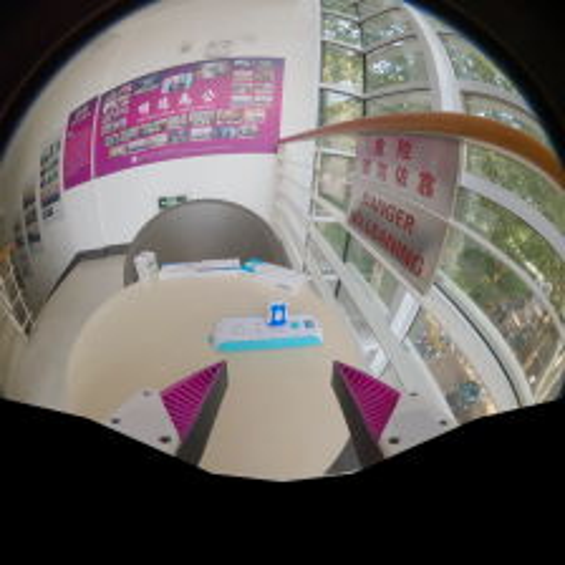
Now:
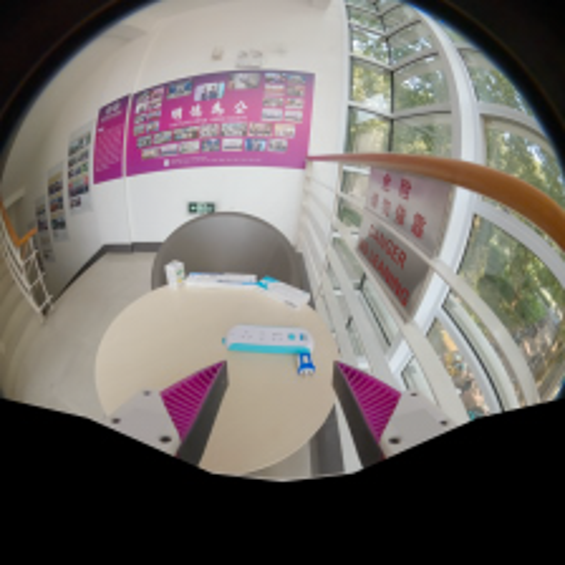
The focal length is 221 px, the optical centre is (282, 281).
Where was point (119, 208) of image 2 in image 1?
[90, 212]
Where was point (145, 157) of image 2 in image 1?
[112, 156]
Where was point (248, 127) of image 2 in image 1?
[217, 115]
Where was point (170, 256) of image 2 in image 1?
[140, 248]
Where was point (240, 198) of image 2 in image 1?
[211, 187]
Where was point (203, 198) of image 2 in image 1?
[172, 191]
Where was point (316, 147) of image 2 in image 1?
[287, 130]
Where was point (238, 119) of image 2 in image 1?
[206, 108]
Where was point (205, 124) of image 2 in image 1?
[172, 116]
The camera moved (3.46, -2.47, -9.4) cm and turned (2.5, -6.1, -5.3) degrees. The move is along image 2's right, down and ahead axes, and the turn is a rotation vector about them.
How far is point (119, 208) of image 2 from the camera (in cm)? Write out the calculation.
Match in image 1: (90, 212)
Lens distortion: too large to triangulate
Estimated depth ≈ 222.2 cm
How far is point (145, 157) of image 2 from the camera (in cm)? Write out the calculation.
Match in image 1: (112, 156)
Lens distortion: too large to triangulate
Estimated depth ≈ 192.7 cm
